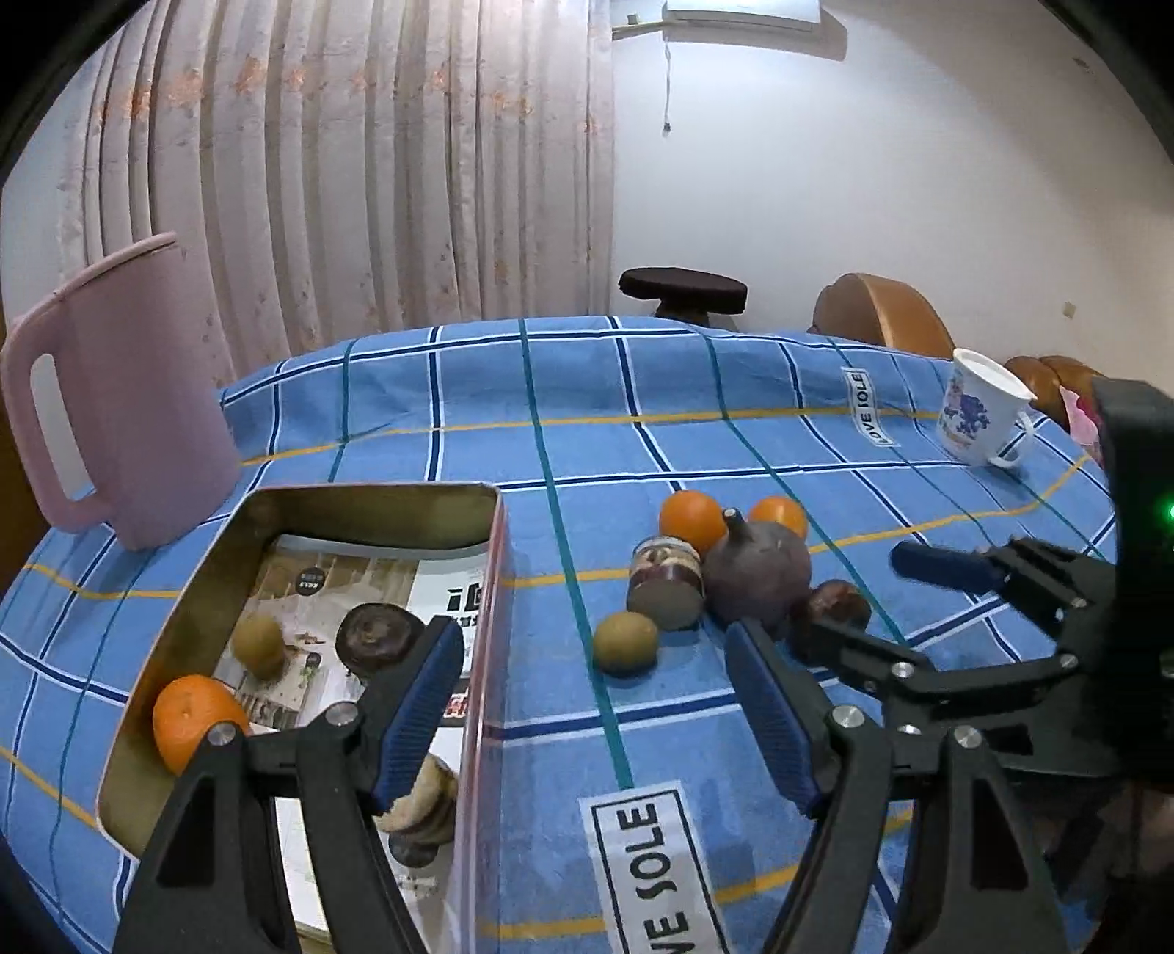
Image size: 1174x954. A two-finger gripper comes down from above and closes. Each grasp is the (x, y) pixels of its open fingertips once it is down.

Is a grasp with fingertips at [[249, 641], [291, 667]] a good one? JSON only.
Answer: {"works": true}

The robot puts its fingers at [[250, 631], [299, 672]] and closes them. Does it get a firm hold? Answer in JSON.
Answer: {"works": true}

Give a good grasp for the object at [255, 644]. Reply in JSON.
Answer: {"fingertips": [[228, 683], [312, 638]]}

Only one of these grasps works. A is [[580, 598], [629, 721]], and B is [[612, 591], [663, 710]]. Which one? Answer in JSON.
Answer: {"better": "A", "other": "blocked"}

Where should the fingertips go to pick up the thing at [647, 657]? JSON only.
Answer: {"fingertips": [[574, 633], [674, 668]]}

